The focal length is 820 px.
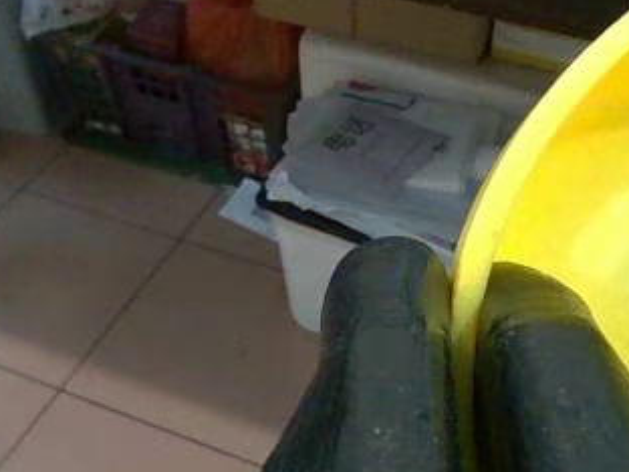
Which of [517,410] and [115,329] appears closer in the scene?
[517,410]

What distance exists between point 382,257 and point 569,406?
0.026m

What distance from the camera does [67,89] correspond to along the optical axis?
4.229 feet

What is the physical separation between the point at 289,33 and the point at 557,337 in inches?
39.91

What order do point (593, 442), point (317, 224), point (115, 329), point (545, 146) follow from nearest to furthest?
1. point (593, 442)
2. point (545, 146)
3. point (317, 224)
4. point (115, 329)

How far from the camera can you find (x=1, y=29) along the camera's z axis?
1.197 meters

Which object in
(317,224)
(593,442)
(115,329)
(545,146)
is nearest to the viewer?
(593,442)

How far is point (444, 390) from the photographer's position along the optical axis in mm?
69

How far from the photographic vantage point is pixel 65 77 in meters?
1.271

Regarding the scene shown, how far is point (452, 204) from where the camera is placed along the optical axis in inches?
34.16

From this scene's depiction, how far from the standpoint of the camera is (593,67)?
84 millimetres

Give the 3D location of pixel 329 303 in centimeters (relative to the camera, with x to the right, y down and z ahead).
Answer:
(0.2, 0.7, 8.2)

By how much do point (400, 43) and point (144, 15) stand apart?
1.366 ft

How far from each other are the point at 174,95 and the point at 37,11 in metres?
0.215

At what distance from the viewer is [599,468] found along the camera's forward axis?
2.32 inches

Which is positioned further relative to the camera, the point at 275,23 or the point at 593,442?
the point at 275,23

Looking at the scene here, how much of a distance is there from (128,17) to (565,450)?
1.234 meters

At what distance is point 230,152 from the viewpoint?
4.072 feet

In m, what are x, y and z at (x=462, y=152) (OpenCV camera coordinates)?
(0.168, -0.094, 0.912)

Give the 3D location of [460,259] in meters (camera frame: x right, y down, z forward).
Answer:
(0.016, 0.003, 0.085)

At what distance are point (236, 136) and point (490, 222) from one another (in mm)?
1138

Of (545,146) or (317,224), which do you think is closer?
(545,146)

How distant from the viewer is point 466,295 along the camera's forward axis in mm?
84
